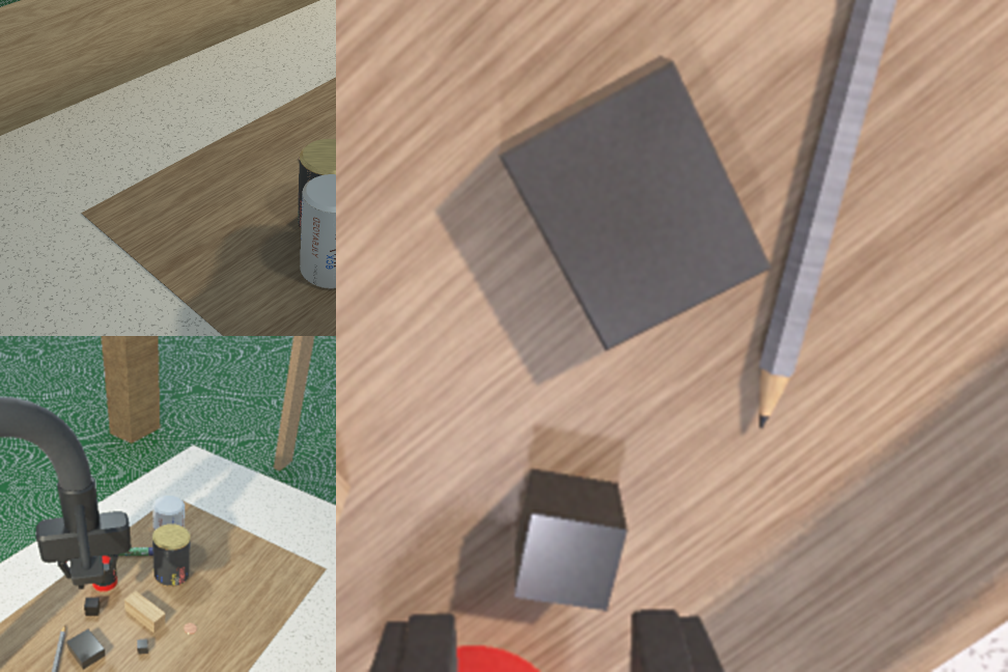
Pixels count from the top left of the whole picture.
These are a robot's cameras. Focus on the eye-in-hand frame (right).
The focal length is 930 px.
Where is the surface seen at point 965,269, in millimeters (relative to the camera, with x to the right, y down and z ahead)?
(77, -18, 262)

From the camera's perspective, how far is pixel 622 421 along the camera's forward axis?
0.262 metres

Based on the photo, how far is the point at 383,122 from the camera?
0.735 ft

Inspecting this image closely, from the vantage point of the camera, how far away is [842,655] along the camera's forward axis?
299 millimetres

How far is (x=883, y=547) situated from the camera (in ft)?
0.945

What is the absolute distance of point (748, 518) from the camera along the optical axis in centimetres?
27.8

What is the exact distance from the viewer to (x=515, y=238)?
23.9cm

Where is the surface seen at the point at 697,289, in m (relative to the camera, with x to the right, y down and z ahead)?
(0.006, -0.011, 0.228)

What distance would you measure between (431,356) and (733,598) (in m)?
0.117

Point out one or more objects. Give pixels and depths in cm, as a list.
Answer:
- pencil (834, 153): 23.6 cm
- cube (569, 539): 24.3 cm

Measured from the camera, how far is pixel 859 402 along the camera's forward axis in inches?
10.65

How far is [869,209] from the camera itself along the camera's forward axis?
0.826 feet
